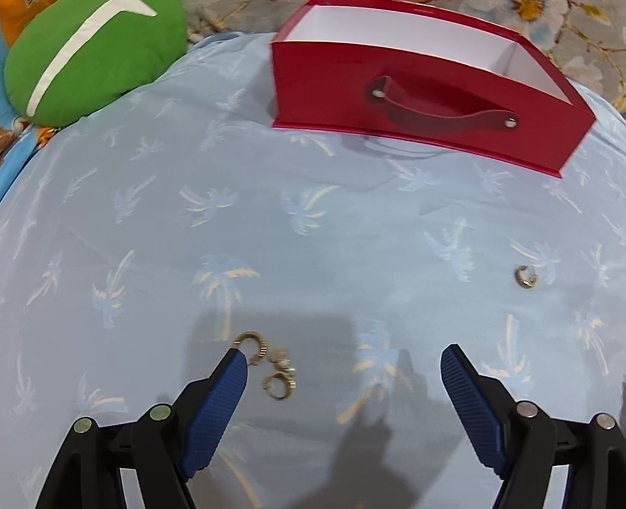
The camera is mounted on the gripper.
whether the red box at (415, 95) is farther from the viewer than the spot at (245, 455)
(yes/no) Yes.
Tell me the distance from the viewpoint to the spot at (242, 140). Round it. About 27 cm.
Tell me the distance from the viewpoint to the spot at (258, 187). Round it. About 23 cm.
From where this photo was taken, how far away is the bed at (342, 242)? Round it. About 20 cm.
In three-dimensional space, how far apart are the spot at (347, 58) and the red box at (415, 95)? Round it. About 7 cm.
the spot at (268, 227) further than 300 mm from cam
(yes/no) No.
